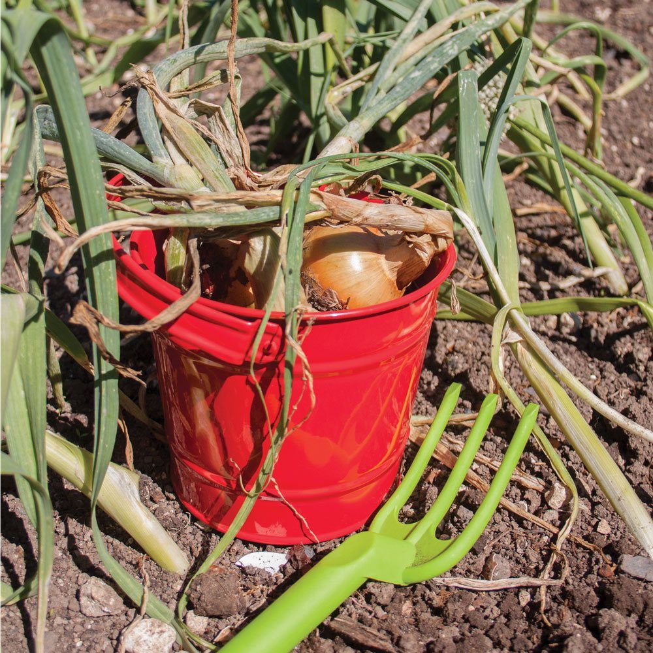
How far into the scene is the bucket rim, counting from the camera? 508mm
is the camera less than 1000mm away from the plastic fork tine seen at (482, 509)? yes
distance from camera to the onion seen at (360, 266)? 554mm
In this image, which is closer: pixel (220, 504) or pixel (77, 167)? pixel (77, 167)
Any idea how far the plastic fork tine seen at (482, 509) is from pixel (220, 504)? 143mm
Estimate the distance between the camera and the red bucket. 553mm
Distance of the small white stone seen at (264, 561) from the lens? 615mm
